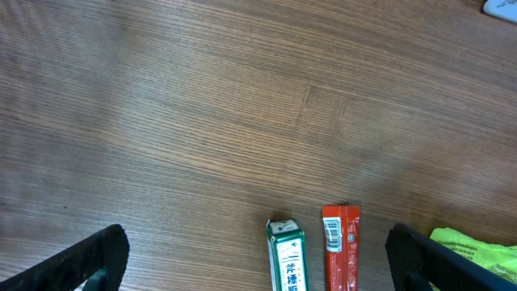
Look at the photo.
(1) Sideways and up-down adjustment to point the claw at the green snack bag located at (x=494, y=257)?
(A) right: 23.7 cm, down: 14.3 cm
(B) right: 23.7 cm, up: 14.3 cm
(C) left: 23.7 cm, down: 14.3 cm
(D) left: 23.7 cm, up: 14.3 cm
Solution: A
(2) Is the red stick pack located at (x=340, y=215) leftward or rightward of the gripper?
(A) left
(B) right
Solution: B
(3) Looking at the image, how far left or right of the fingertips is the green box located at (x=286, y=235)?
(A) right: 2.4 cm
(B) left: 2.4 cm
Solution: A
(4) Is the red stick pack still farther away than 30 cm along the line the tool tip is pointing?
(A) Yes
(B) No
Solution: B
